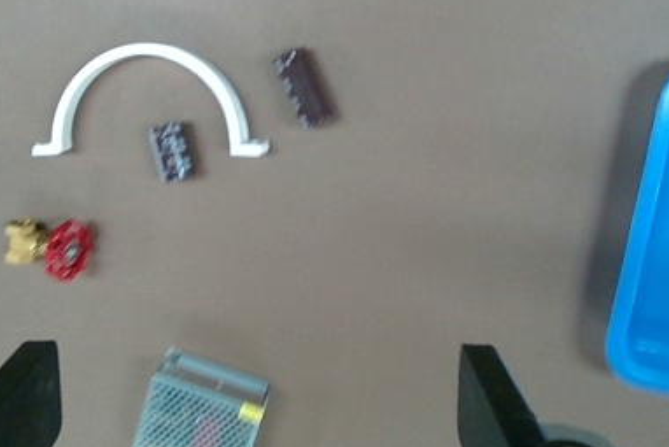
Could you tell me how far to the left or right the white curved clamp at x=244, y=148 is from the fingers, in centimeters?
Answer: 3.7 centimeters left
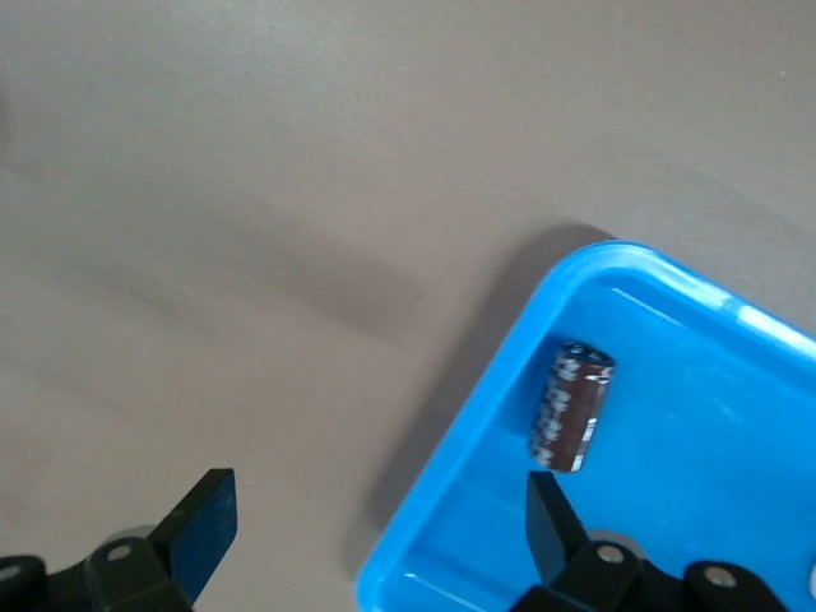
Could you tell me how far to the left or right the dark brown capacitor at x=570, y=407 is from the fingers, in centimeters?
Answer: 8.7 centimeters right
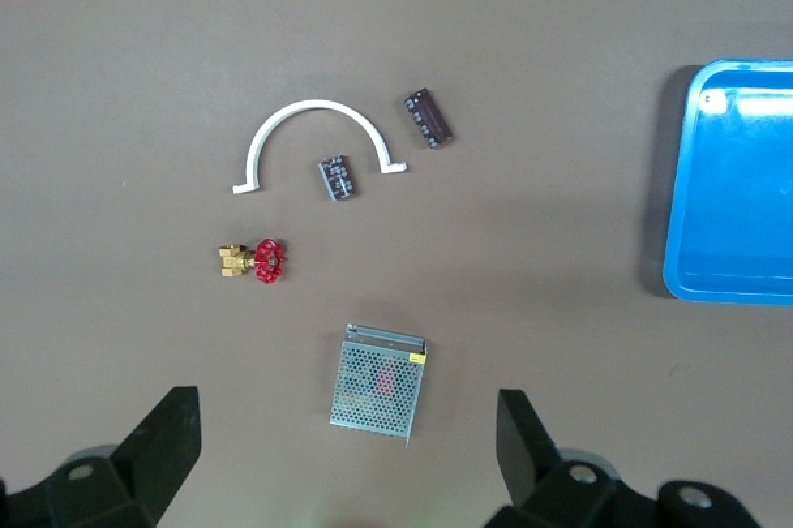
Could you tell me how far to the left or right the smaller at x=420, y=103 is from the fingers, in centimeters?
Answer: 5.4 centimeters right
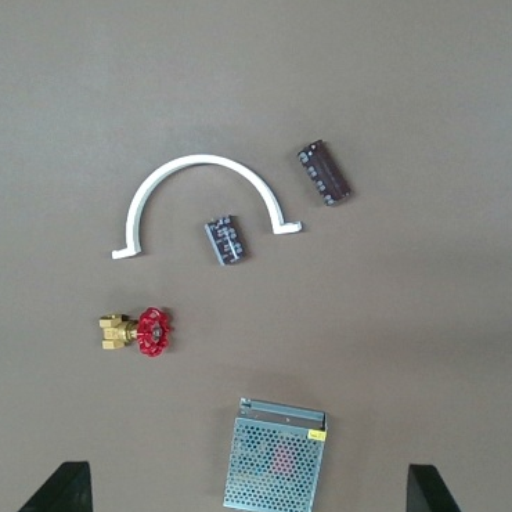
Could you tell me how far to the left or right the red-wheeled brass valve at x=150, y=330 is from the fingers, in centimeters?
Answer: 12.9 centimeters left
